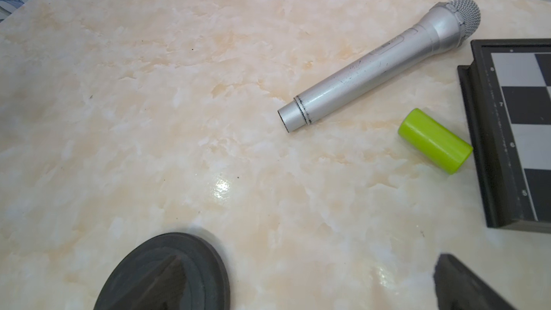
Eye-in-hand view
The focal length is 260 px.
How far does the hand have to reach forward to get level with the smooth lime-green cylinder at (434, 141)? 143 mm more.
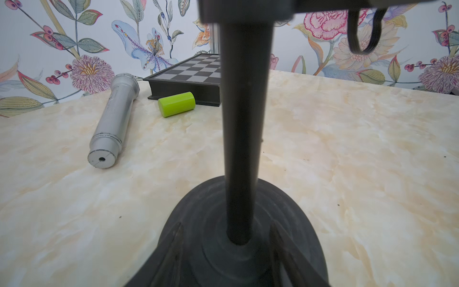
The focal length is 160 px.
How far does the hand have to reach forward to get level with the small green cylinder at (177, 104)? 205 mm more.
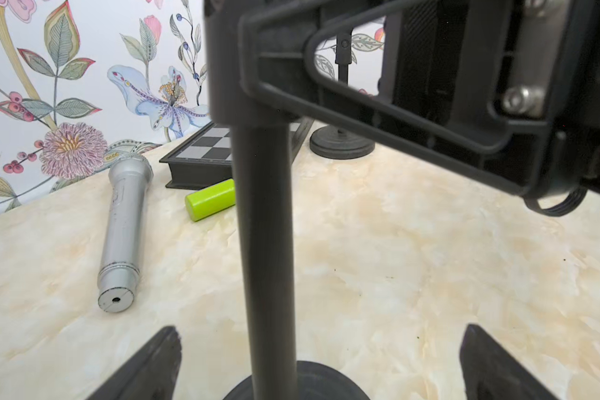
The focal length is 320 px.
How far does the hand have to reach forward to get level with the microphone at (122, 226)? 192 mm more.
